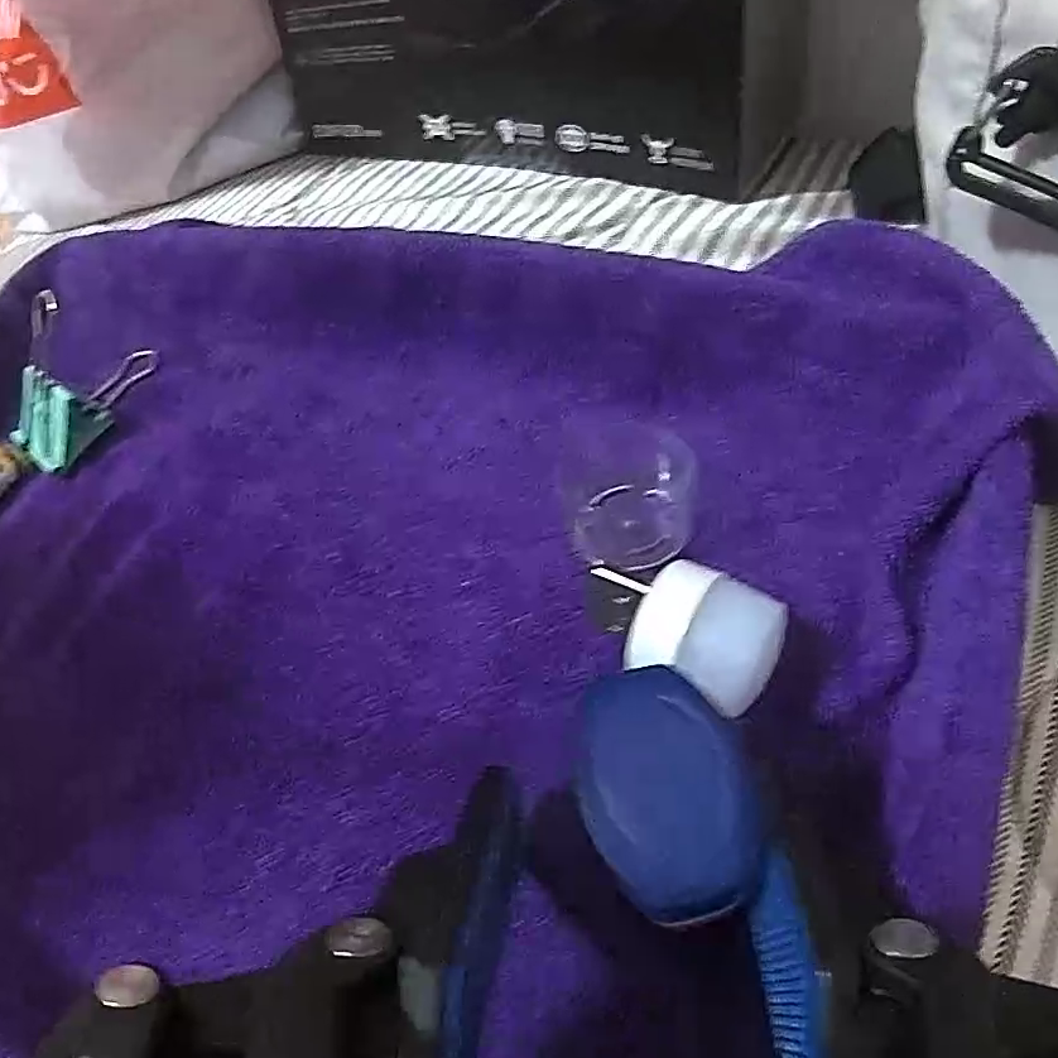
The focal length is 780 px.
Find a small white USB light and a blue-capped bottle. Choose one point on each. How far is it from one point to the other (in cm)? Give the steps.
Small white USB light: at (706, 631), depth ≈ 12.7 cm
Blue-capped bottle: at (664, 808), depth ≈ 10.3 cm
Offset in the image plane ≈ 2.4 cm
Depth offset = 12.7 - 10.3 = 2.4 cm
Distance = sqrt(offset in the image plane^2 + depth offset^2) = sqrt(2.4^2 + 2.4^2) = 3.4 cm
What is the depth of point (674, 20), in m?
0.202
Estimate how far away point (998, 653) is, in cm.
11.3
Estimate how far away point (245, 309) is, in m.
0.204
